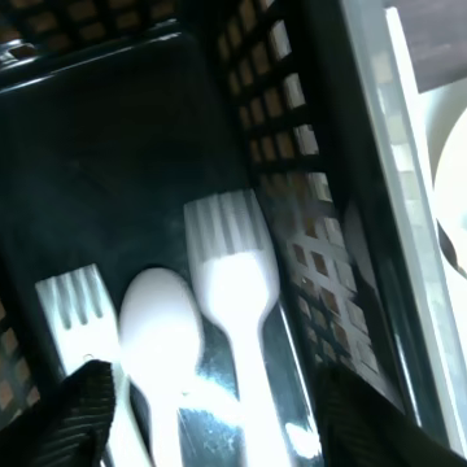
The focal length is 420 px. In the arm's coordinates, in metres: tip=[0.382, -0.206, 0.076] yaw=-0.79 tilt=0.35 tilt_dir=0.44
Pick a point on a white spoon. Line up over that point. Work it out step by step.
White spoon: pixel (158, 313)
Where the gripper would land: (182, 296)
Gap right in the picture ≈ -0.009 m
Gap up in the picture ≈ -0.005 m
Picture right, in the arm's axes = (cos(yaw), sin(yaw)) = (cos(-0.79), sin(-0.79)) = (0.704, -0.710)
Picture up, in the arm's axes = (-sin(yaw), cos(yaw)) = (0.710, 0.704)
Move = gap right * picture right + gap up * picture up = -0.009 * (0.704, -0.710) + (-0.005) * (0.710, 0.704) = (-0.010, 0.003) m
Goal = tip + move = (0.382, -0.206) + (-0.010, 0.003) = (0.372, -0.203) m
Distance to move = sqrt((-0.010)^2 + 0.003^2) = 0.010 m
Already lined up (within 0.02 m)? 0.010 < 0.02, so yes
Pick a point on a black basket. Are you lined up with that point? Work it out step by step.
Black basket: pixel (14, 127)
Where the gripper would land: (182, 296)
Gap right in the picture ≈ -0.063 m
Gap up in the picture ≈ 0.065 m
Picture right, in the arm's axes = (cos(yaw), sin(yaw)) = (cos(-0.79), sin(-0.79)) = (0.704, -0.710)
Picture up, in the arm's axes = (-sin(yaw), cos(yaw)) = (0.710, 0.704)
Move = gap right * picture right + gap up * picture up = -0.063 * (0.704, -0.710) + 0.065 * (0.710, 0.704) = (0.002, 0.090) m
Goal = tip + move = (0.382, -0.206) + (0.002, 0.090) = (0.384, -0.116) m
Distance to move = sqrt(0.002^2 + 0.090^2) = 0.090 m
Lined up (within 0.02 m)? 0.090 >= 0.02, so no
